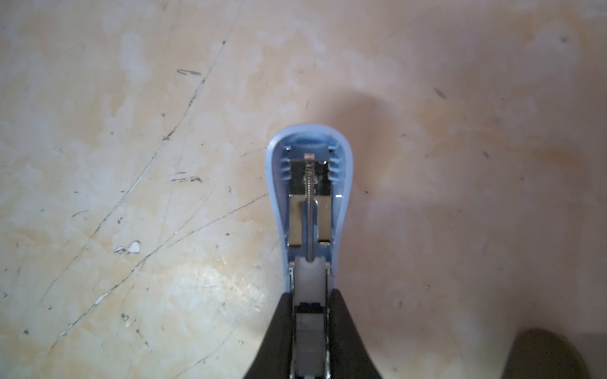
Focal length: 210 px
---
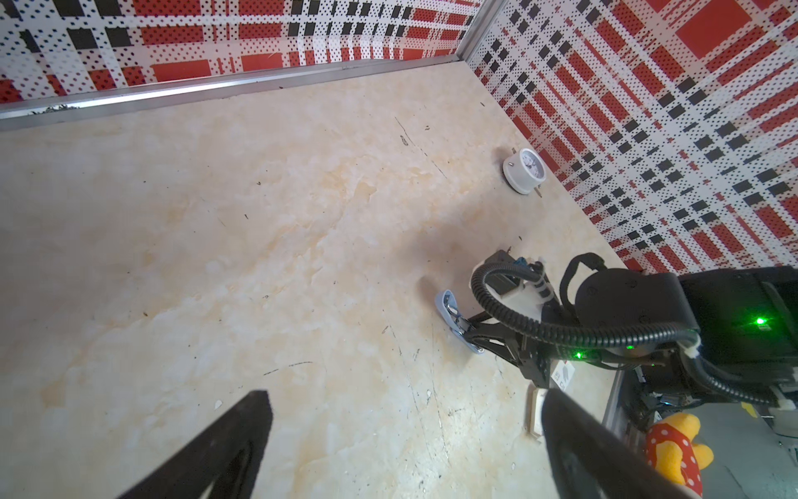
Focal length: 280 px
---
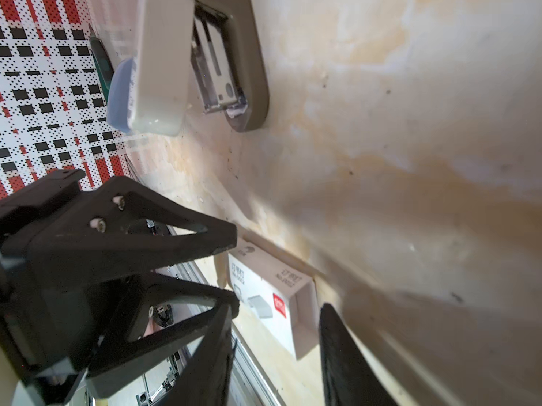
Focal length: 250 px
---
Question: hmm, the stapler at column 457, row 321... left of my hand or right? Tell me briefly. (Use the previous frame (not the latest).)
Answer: Right, no doubt.

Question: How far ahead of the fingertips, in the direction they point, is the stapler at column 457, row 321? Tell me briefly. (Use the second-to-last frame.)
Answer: 24.6 centimeters along the approach axis.

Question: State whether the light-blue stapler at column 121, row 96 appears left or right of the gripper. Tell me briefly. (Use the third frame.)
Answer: Left, I think.

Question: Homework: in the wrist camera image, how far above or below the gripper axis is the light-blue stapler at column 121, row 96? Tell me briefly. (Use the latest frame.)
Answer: Move 5.5 centimeters up.

